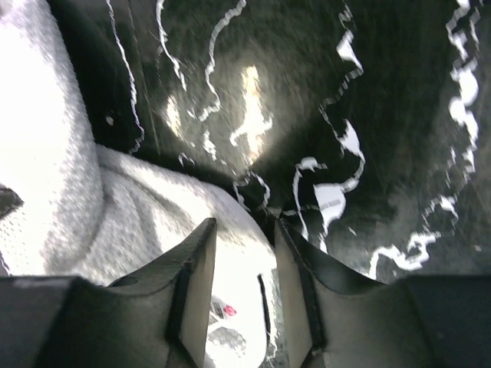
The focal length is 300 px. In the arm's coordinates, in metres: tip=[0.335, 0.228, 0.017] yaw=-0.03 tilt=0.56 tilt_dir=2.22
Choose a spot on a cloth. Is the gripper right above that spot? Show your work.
Cloth: at (103, 211)
Where the gripper would land: (245, 225)
Offset right in the picture ≈ -0.063 m
Offset up in the picture ≈ 0.009 m
Picture right, in the arm's axes = (cos(yaw), sin(yaw)) = (cos(-0.03), sin(-0.03)) = (1.000, -0.030)
Picture up, in the arm's axes = (-sin(yaw), cos(yaw)) = (0.030, 1.000)
Move = offset right × picture right + offset up × picture up = -0.063 × (1.000, -0.030) + 0.009 × (0.030, 1.000) = (-0.063, 0.011) m
New position = tip + move = (0.335, 0.228) + (-0.063, 0.011) = (0.272, 0.239) m
Distance to move = √((-0.063)² + 0.011²) = 0.064 m
Lined up (within 0.02 m)? 0.064 ≥ 0.02, so no
